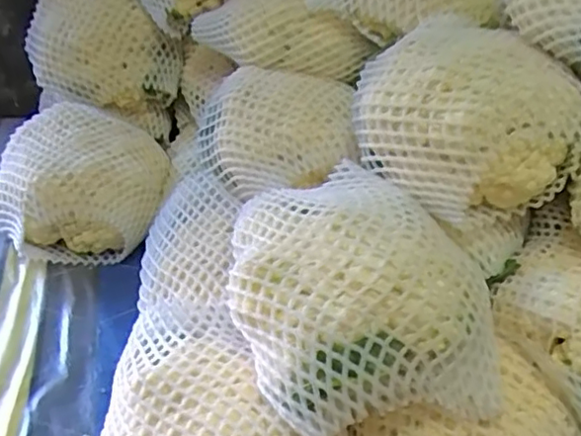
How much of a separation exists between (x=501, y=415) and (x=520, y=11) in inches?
14.63

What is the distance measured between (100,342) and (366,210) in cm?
35.3

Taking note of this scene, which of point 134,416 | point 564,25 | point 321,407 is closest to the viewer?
point 321,407

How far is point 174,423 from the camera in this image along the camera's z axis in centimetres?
45.9

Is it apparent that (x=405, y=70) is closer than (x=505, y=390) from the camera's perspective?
No

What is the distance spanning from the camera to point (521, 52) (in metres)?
0.574

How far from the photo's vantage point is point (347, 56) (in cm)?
73.4

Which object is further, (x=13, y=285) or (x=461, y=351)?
(x=13, y=285)

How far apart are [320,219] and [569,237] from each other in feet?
0.813

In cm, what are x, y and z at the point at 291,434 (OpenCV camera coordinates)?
(0.1, 16.1, 45.4)

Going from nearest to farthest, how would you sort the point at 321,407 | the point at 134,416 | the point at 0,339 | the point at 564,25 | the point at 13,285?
the point at 321,407
the point at 134,416
the point at 564,25
the point at 0,339
the point at 13,285

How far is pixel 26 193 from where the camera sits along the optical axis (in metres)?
0.724

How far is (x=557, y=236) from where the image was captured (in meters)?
0.587

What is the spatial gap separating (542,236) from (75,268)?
1.789ft

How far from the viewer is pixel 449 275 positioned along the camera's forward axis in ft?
1.605

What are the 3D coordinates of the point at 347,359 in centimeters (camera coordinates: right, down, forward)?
(4.0, 10.0, 43.3)

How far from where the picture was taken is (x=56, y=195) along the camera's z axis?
728 millimetres

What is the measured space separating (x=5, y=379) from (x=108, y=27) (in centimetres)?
55.0

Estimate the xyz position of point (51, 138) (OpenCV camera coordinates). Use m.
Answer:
(-0.317, -0.105, 0.797)

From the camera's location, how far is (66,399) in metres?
0.608

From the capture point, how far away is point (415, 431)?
49.1cm

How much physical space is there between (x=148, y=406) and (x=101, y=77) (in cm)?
56.3
